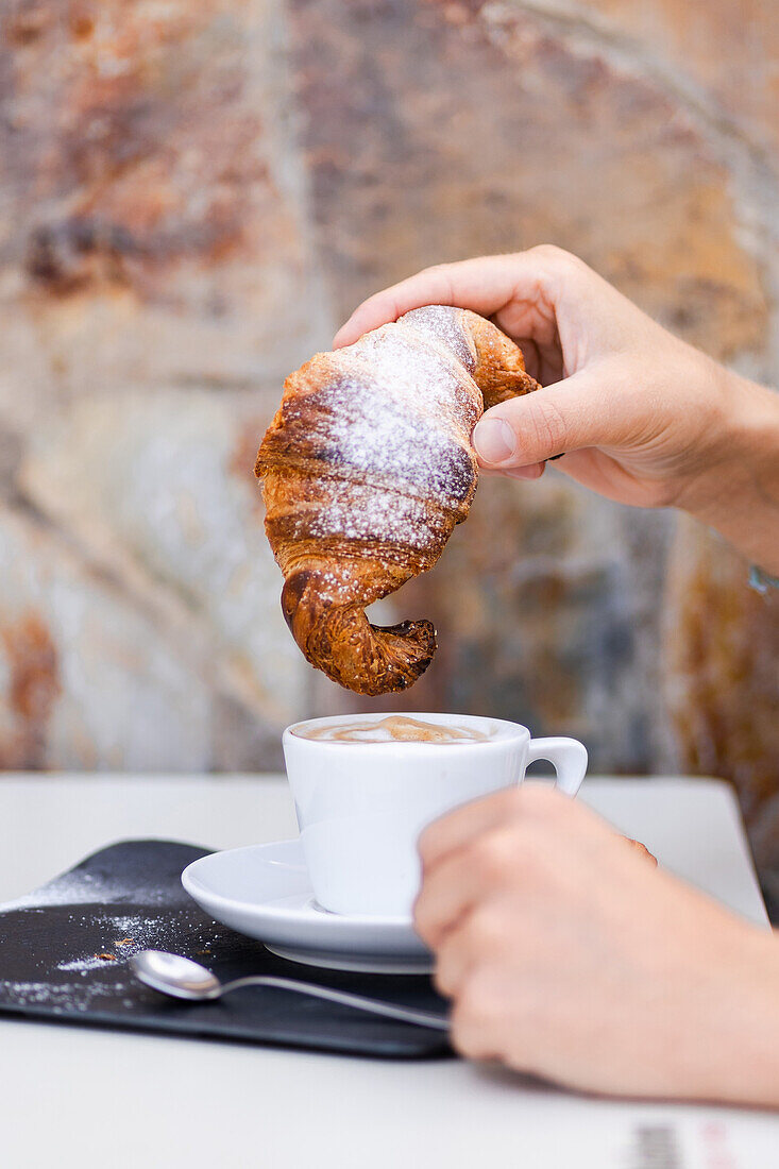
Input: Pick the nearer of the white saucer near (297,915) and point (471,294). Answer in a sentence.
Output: The white saucer near (297,915) is closer to the camera.
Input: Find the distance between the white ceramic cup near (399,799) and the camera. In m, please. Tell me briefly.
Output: Estimated at 0.599 m.
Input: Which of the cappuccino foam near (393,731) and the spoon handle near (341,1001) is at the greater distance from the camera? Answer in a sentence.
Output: I'd go with the cappuccino foam.
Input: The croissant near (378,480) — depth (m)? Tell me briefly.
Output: Roughly 0.624 m.
